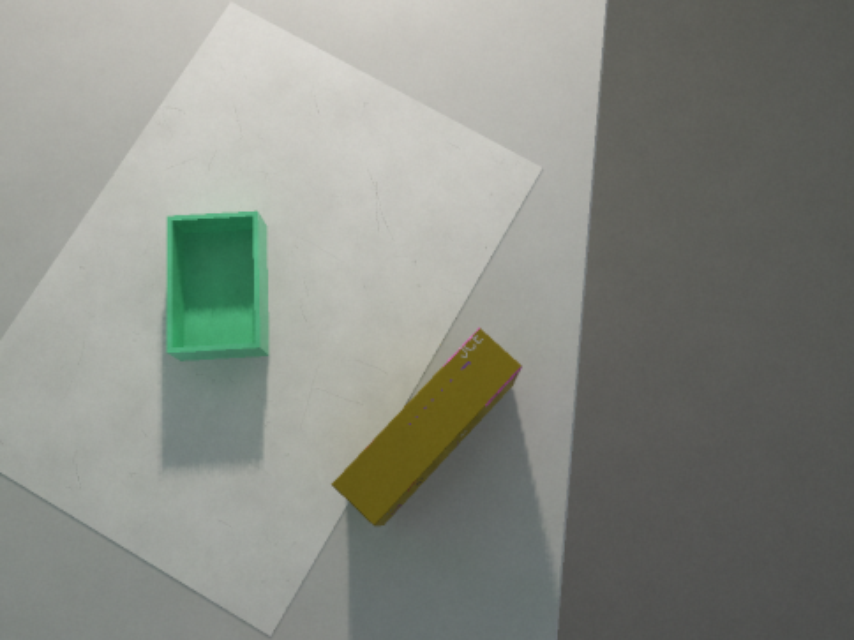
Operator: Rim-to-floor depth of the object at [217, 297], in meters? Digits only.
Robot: 0.033
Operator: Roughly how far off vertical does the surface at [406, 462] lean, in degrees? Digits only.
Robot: 90
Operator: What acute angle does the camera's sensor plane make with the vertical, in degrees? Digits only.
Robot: 78
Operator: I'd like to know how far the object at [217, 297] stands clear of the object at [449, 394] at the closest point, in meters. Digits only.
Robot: 0.113
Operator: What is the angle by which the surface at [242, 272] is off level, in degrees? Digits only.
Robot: 0
